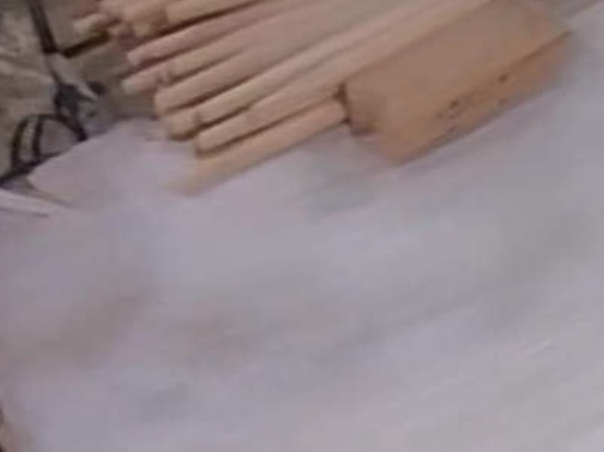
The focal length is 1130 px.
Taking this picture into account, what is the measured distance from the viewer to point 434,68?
102.4cm

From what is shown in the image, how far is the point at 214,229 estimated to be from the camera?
38.58 inches

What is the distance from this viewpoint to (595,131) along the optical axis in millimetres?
1029

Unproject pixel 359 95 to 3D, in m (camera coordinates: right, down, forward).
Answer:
(0.053, -0.118, 1.022)

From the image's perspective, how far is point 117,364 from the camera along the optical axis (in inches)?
35.52

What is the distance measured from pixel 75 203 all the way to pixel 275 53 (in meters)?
0.228

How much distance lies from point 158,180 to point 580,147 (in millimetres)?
386

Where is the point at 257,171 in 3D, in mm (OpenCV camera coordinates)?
(-39, -48, 1011)

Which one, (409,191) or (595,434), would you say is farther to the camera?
(409,191)

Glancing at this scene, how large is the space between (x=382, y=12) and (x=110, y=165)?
293mm

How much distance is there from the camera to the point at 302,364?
2.900 ft

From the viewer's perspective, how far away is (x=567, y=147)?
1008 mm

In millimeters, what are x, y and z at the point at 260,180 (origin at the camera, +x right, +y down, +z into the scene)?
(-36, -40, 1009)

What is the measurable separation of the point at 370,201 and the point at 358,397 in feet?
0.651

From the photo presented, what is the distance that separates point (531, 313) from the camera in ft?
2.958

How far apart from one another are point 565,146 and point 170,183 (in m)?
0.361

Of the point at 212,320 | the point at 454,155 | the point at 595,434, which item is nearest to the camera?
the point at 595,434

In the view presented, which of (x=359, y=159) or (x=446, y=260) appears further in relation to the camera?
(x=359, y=159)

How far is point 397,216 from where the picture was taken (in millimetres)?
972

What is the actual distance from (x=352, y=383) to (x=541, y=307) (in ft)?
0.553

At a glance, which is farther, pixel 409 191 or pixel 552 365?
pixel 409 191

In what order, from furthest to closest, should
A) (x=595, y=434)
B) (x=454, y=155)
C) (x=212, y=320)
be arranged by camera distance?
(x=454, y=155)
(x=212, y=320)
(x=595, y=434)

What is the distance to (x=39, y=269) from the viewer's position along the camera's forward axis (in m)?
1.000
